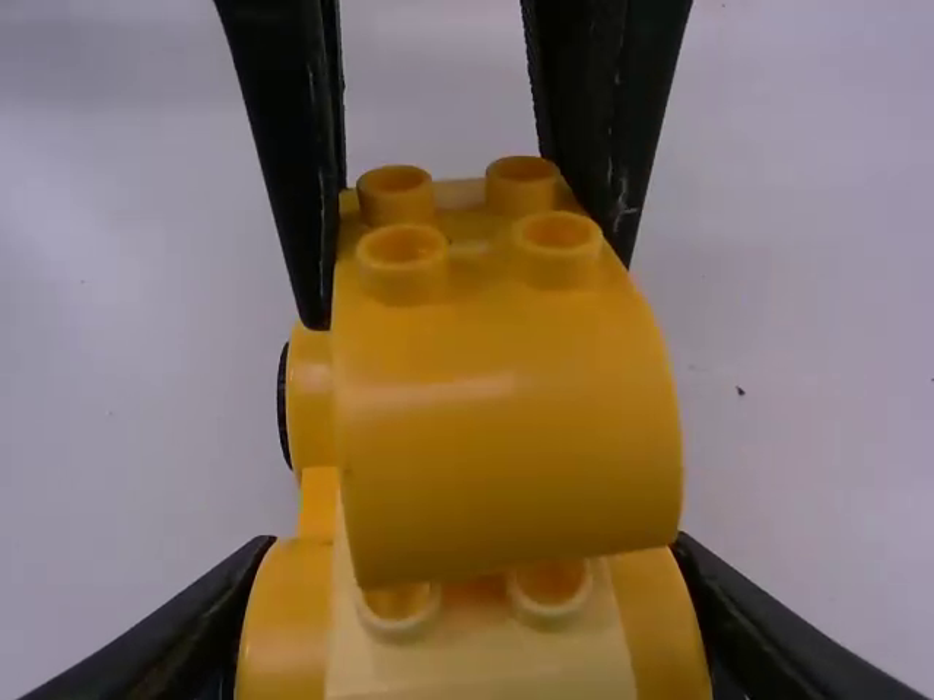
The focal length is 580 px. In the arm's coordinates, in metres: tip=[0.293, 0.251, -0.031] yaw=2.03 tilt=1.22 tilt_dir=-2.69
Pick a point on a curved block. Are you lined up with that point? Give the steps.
Curved block: at (504, 423)
Where the gripper would land, going straight down: (472, 566)
Offset right in the image ~ 0.001 m
Offset up in the image ~ -0.008 m, ignoring height (the point only appears above the landing spot because of the viewpoint)
Image right, in the arm's axes = (cos(yaw), sin(yaw)) = (cos(2.03), sin(2.03)) = (-0.443, 0.896)
Image up, in the arm's axes = (-sin(yaw), cos(yaw)) = (-0.896, -0.443)
Move = offset right * image right + offset up * image up = 0.001 * (-0.443, 0.896) + (-0.008) * (-0.896, -0.443) = (0.007, 0.004) m
Goal = tip + move = (0.293, 0.251) + (0.007, 0.004) = (0.300, 0.255) m
Length of the move = sqrt(0.007**2 + 0.004**2) = 0.008 m
Lined up (within 0.02 m)? 0.008 < 0.02, so yes
